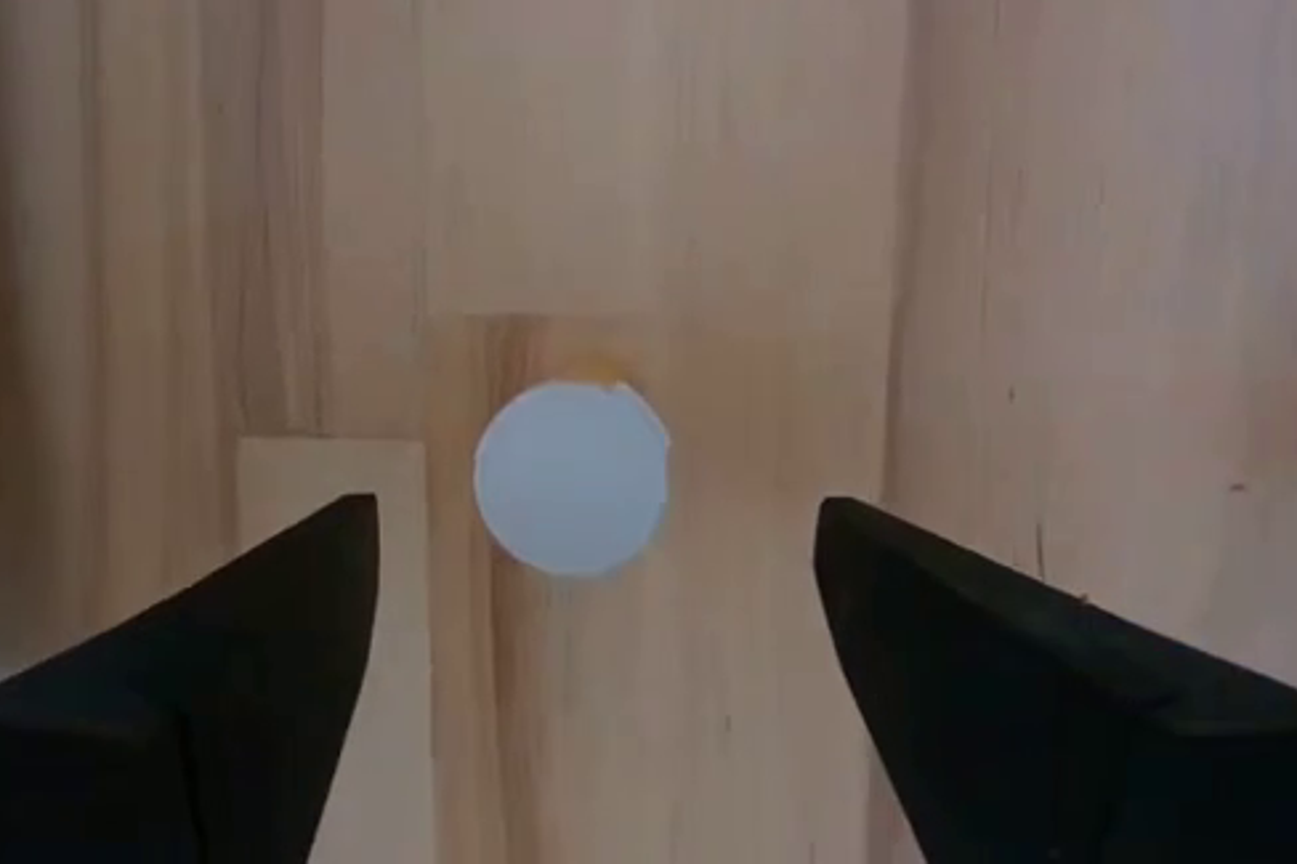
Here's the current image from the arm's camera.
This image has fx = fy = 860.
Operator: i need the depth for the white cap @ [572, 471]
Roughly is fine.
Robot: 12 cm
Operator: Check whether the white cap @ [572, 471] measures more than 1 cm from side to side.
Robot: yes
